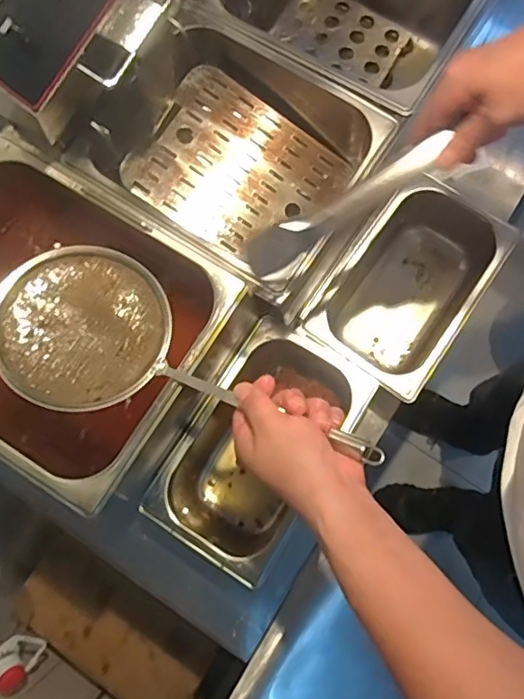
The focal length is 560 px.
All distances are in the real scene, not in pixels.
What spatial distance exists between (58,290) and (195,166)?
27.3cm

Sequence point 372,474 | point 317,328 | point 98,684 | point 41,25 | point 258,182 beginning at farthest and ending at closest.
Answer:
point 372,474 → point 98,684 → point 258,182 → point 317,328 → point 41,25

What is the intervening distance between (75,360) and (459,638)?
405 millimetres

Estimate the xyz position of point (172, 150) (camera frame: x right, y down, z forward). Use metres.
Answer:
(-0.117, -0.265, 0.732)

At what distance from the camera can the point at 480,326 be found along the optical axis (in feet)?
5.216

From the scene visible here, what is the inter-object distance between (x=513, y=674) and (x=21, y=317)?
1.623 ft

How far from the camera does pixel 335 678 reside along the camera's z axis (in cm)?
69.4

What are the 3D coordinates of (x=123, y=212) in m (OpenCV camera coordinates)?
(-0.142, -0.144, 0.585)

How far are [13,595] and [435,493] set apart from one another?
0.968 m

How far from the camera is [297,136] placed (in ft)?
2.444

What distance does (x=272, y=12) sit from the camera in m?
0.877

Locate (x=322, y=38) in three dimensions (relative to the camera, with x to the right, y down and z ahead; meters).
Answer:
(0.092, -0.474, 0.809)

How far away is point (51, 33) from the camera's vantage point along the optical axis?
478mm

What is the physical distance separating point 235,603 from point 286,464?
14.71 inches

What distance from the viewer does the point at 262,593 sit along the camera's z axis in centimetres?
71.2

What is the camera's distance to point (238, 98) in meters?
0.741

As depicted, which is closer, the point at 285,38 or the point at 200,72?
the point at 200,72

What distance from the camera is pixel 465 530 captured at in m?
1.356

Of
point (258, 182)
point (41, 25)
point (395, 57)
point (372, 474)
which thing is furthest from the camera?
point (372, 474)

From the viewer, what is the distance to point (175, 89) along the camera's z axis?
28.09 inches

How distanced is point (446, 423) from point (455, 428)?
0.025 metres

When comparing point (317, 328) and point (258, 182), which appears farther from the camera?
point (258, 182)
